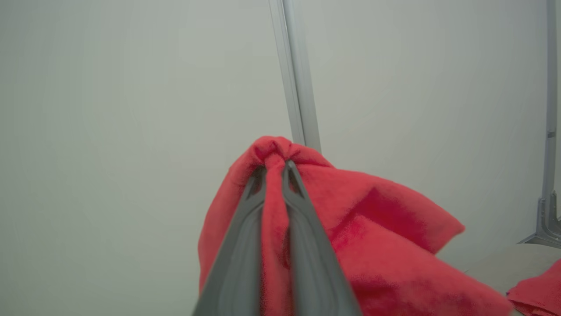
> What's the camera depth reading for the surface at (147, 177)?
414 mm
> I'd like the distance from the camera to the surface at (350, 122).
543 mm
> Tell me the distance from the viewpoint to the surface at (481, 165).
624 mm
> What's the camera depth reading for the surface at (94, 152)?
384 mm
